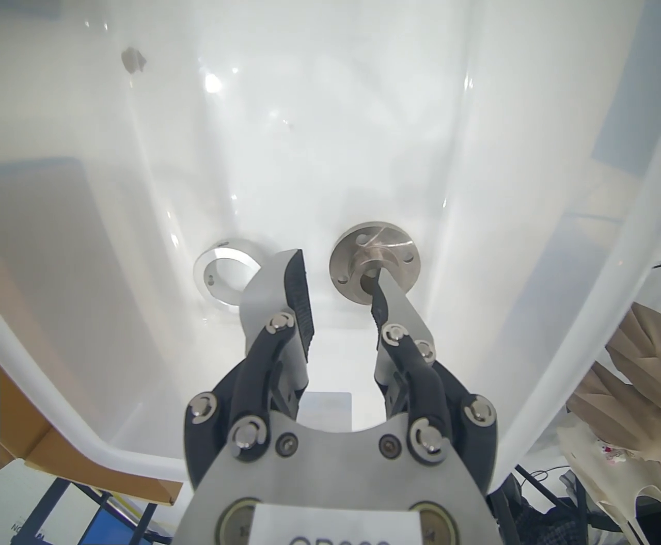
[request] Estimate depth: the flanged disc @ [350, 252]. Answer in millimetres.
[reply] 153 millimetres
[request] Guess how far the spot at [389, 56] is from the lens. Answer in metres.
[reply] 0.109 metres
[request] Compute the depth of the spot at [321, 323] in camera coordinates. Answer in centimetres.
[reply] 18.8 centimetres
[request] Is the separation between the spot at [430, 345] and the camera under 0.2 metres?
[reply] yes
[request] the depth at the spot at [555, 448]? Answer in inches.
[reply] 45.3 inches
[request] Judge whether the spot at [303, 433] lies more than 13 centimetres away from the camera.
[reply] no
